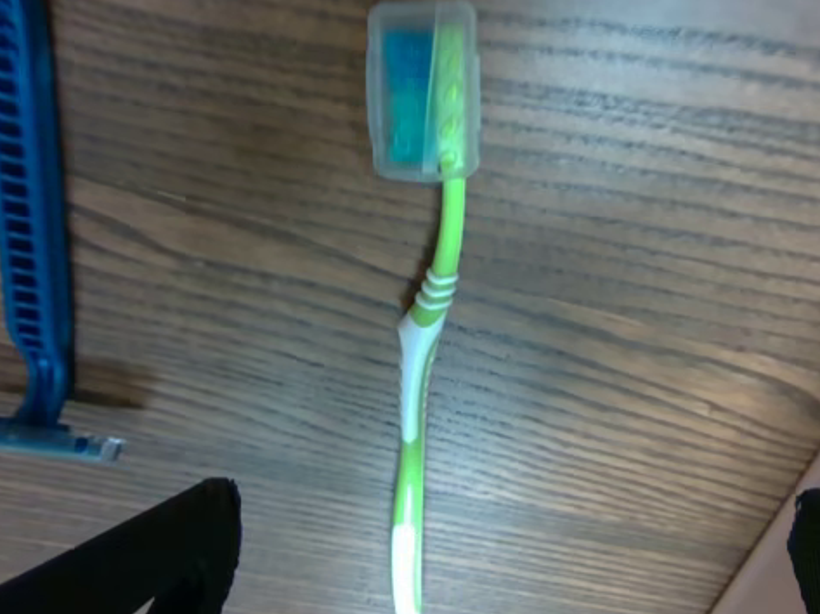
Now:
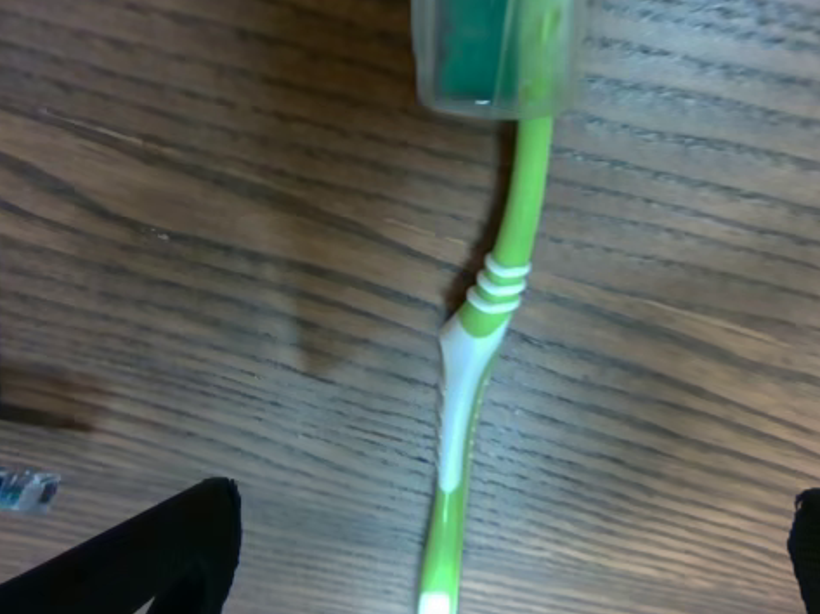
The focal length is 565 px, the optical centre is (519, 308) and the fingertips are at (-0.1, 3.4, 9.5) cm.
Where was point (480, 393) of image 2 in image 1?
[429, 368]
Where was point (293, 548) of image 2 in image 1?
[295, 498]
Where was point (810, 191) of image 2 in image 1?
[653, 218]
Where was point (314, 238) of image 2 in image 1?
[307, 261]
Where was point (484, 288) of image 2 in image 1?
[426, 292]
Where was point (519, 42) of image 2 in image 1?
[436, 134]
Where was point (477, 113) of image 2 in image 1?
[413, 178]
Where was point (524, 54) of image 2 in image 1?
[440, 141]
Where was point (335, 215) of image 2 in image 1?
[322, 245]
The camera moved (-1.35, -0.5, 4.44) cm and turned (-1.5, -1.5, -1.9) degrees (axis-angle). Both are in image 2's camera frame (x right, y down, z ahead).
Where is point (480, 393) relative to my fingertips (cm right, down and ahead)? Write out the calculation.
In image 1: (429, 368)
Lens distortion: small
Without the rotation = (429, 368) rotated by (1.5, 1.5, 1.9) degrees = (443, 350)
Parallax in y = 350 - 393 = -43 px
Pixels from centre = 350 - 308 = 42 px
Depth = (focal length * move down - pixels from centre * move ahead) / parallax = (565 * (-0.5) - 42 * 4.44) / (-43) = (-282.5 - 186.48) / (-43) = -468.98 / (-43) = 10.9 cm
Right of the camera = (x - centre x) * depth / focal length = (480 - 519) * 10.9 / 565 = -0.8 cm
Down from the camera = (y - centre y) * depth / focal length = (393 - 308) * 10.9 / 565 = 1.6 cm
Offset = (right, down, depth) - fingertips = (-0.8, 1.6, 10.9) - (-0.1, 3.4, 9.5) = (-0.7, -1.8, 1.4) cm
Between the fingers? no
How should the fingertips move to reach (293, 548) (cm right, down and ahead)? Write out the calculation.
In image 1: (295, 498)
Lens distortion: small
Without the rotation = (295, 498) rotated by (1.5, 1.5, 1.9) degrees = (308, 473)
Parallax in y = 473 - 548 = -75 px
Pixels from centre = 473 - 308 = 165 px
Depth = (focal length * move down - pixels from centre * move ahead) / parallax = (565 * (-0.5) - 165 * 4.44) / (-75) = (-282.5 - 732.6) / (-75) = -1015.1 / (-75) = 13.5 cm
Right of the camera = (x - centre x) * depth / focal length = (293 - 519) * 13.5 / 565 = -5.4 cm
Down from the camera = (y - centre y) * depth / focal length = (548 - 308) * 13.5 / 565 = 5.7 cm
Offset = (right, down, depth) - fingertips = (-5.4, 5.7, 13.5) - (-0.1, 3.4, 9.5) = (-5.3, 2.3, 4.0) cm
Between the fingers? no
